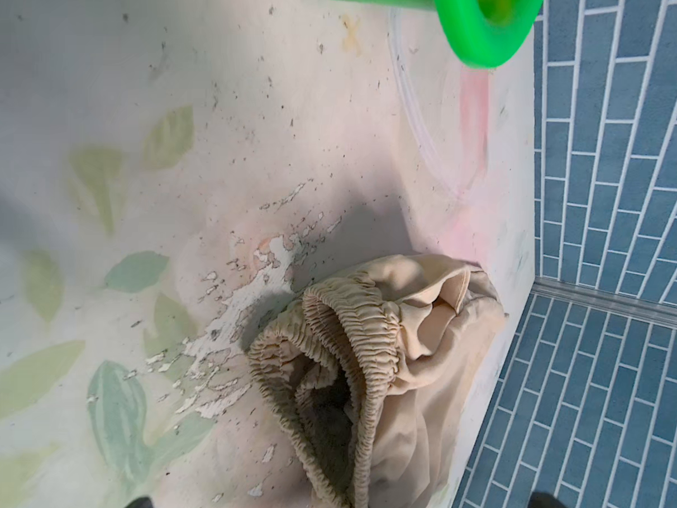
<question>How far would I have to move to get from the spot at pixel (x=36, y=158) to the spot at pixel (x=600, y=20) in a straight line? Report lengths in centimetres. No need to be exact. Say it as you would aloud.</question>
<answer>Fifty-nine centimetres</answer>
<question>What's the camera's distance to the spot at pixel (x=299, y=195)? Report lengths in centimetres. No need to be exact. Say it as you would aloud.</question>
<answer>Twenty-three centimetres</answer>
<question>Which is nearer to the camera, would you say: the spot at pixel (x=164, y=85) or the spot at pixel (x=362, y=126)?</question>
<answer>The spot at pixel (x=164, y=85)</answer>
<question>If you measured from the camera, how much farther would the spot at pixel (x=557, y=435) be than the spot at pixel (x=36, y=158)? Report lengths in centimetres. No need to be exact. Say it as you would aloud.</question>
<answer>Seventy centimetres</answer>
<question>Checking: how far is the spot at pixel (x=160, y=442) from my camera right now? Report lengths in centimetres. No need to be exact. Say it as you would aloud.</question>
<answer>Eighteen centimetres</answer>
